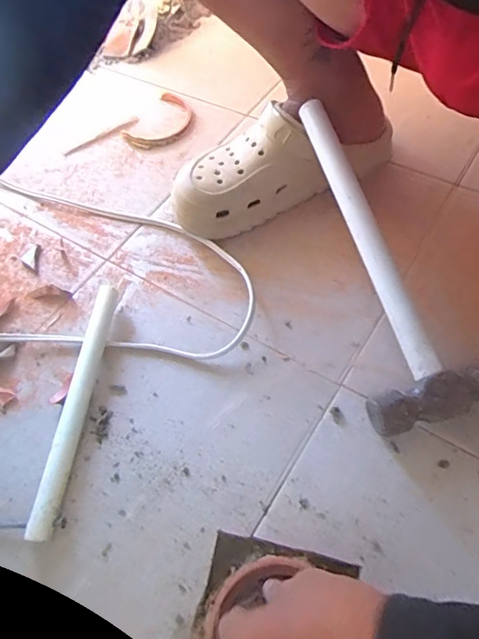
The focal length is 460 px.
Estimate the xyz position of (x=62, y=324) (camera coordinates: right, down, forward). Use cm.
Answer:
(-18.2, 0.5, 47.3)

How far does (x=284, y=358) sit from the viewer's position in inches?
17.34

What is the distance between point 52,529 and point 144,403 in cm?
12.3

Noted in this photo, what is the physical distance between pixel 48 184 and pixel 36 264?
13.6 centimetres

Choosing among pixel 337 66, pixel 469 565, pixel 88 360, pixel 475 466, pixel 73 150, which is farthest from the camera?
pixel 73 150

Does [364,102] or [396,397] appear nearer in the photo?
[396,397]

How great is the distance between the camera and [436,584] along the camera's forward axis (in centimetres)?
32.5

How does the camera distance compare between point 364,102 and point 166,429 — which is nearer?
point 166,429

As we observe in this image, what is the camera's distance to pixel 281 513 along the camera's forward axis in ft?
1.192

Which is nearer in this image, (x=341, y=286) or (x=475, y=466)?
(x=475, y=466)

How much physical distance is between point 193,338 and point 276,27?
1.008 feet

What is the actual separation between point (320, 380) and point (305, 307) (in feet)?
0.266

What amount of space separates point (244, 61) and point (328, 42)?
12.81 inches

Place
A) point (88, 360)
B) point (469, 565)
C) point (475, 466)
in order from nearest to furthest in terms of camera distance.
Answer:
1. point (469, 565)
2. point (475, 466)
3. point (88, 360)

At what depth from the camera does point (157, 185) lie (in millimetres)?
584

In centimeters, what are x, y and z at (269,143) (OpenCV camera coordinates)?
(3.2, -18.6, 48.5)

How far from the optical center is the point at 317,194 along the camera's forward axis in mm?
537

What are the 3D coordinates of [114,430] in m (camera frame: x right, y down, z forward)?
(-0.111, 0.098, 0.407)

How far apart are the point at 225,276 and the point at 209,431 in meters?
0.171

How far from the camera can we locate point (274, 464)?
1.263ft

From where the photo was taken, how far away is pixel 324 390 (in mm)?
419

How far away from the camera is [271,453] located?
1.281 ft

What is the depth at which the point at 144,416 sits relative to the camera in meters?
0.415
